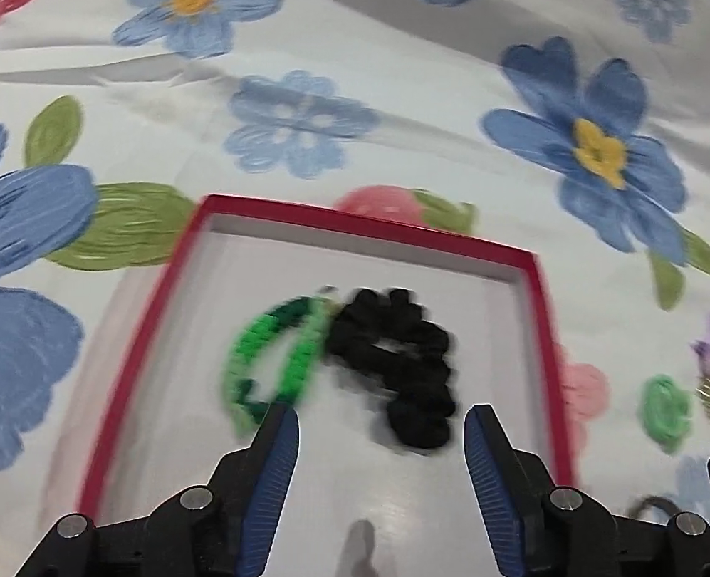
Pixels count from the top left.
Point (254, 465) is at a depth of 0.088 m.
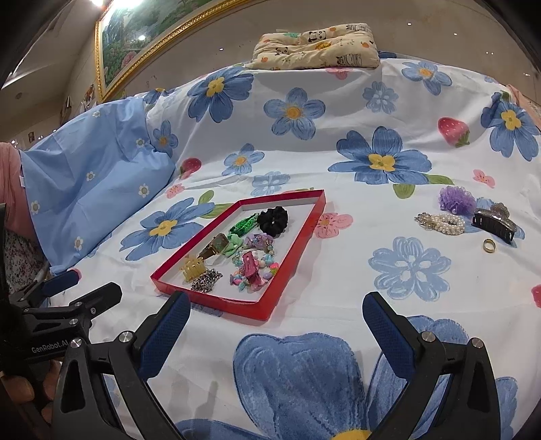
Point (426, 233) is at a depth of 0.247 m.
